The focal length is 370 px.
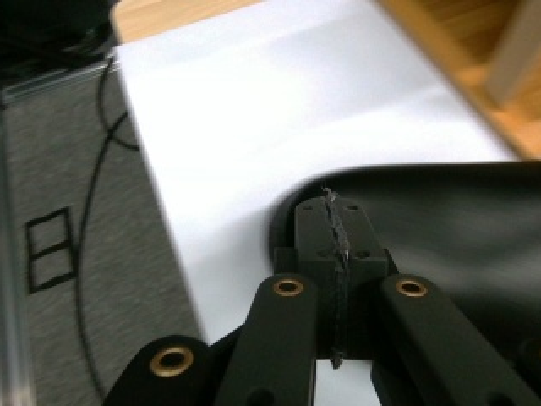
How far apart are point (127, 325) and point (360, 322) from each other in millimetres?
920

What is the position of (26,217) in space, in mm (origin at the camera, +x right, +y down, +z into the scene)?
(-672, 40, 1052)

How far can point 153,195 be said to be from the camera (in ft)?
3.395

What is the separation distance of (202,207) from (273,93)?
92 millimetres

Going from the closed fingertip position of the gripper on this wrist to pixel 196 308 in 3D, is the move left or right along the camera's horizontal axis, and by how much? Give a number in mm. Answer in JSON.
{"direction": "left", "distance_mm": 54}

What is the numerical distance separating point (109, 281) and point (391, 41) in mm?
893

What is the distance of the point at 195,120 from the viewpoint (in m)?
0.244

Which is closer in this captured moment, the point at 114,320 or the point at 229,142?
the point at 229,142

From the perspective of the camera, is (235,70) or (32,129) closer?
(235,70)

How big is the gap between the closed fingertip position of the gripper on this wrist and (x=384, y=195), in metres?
0.045

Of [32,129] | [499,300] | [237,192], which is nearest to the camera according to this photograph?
[499,300]

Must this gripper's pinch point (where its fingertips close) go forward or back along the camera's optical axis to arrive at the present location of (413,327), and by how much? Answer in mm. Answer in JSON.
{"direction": "back", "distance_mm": 54}

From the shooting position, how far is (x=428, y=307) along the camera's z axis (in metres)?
0.063

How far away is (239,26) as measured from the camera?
0.921ft

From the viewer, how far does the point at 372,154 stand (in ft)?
0.714

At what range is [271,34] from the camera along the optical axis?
0.895ft

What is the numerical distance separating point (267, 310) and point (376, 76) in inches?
8.67

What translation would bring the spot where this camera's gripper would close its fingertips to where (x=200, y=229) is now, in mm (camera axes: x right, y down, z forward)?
(-56, 7, 96)

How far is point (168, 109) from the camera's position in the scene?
25.1 cm

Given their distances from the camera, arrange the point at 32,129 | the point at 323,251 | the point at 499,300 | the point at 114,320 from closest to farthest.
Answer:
the point at 323,251 → the point at 499,300 → the point at 114,320 → the point at 32,129

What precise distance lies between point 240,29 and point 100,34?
1.224 meters

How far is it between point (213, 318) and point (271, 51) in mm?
187

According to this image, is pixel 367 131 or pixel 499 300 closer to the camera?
pixel 499 300

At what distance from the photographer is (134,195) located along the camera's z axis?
1.042 m

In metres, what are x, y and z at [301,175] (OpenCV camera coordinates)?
(0.019, -0.016, 0.217)

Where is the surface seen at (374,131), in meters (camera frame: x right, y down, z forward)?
(0.065, -0.045, 0.225)

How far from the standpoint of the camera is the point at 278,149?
227 millimetres
